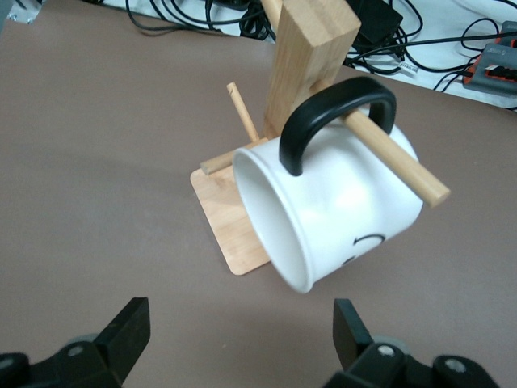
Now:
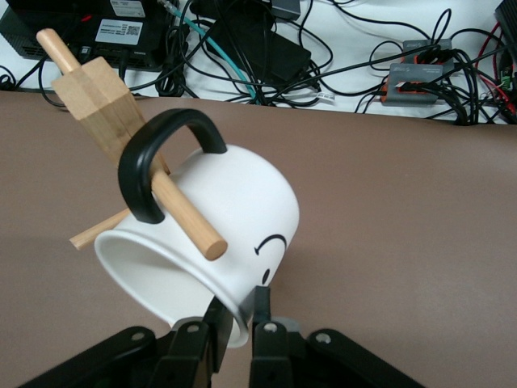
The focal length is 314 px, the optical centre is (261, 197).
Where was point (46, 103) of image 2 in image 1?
[129, 23]
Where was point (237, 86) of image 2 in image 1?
hidden
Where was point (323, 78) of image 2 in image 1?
[408, 48]
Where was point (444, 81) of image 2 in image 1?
out of view
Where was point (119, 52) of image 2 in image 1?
out of view
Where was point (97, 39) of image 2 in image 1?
out of view
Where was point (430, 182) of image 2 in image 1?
[498, 174]
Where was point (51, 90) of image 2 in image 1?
[133, 10]
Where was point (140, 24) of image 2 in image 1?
out of view
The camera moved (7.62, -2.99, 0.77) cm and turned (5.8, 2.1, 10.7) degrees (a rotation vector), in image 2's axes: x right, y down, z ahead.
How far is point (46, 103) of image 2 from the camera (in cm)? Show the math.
Match in image 1: (129, 23)
Lens distortion: small
With the camera's turn undone = (129, 23) rotated by (-5.8, -2.1, -10.7) degrees = (95, 87)
Parallax in x = 95 - 46 = 49 px
Pixels from centre = 95 - 261 = -166 px
Depth = (focal length * move right - pixels from centre * move ahead) / parallax = (314 * 7.62 - (-166) * 0.77) / 49 = (2392.68 - (-127.82)) / 49 = 2520.5 / 49 = 51.4 cm
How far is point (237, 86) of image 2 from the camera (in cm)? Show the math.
Match in image 1: hidden, so can't triangulate
Depth: about 55.9 cm
